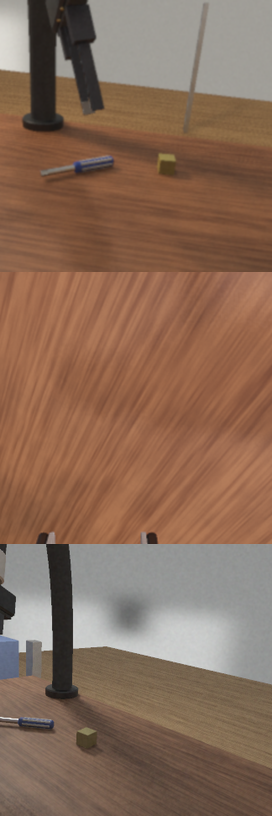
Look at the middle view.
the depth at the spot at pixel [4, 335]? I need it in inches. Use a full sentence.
The spot at pixel [4, 335] lies at roughly 13 inches from the camera.
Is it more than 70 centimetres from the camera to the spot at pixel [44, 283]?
no
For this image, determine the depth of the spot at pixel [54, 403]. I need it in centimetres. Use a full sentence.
The estimated depth of the spot at pixel [54, 403] from the camera is 34 centimetres.
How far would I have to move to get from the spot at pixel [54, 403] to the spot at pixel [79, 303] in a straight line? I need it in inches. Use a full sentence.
Going straight from the spot at pixel [54, 403] to the spot at pixel [79, 303] covers 4 inches.
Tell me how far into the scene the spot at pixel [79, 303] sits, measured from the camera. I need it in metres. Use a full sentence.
The spot at pixel [79, 303] lies at roughly 0.28 metres from the camera.
